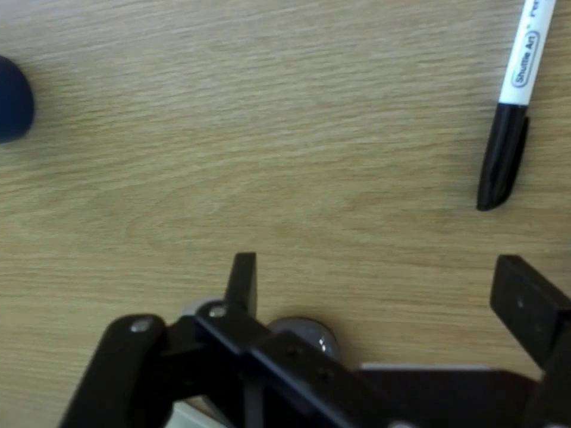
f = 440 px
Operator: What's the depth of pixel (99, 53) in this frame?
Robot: ~270 millimetres
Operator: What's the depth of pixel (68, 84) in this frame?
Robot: ~283 millimetres
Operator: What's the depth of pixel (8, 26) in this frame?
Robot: ~284 millimetres
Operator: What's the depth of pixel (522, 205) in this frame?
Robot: ~221 millimetres
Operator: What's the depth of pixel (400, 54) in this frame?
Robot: ~219 millimetres
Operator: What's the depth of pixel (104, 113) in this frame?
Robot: ~281 millimetres
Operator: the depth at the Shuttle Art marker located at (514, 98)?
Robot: ~197 millimetres
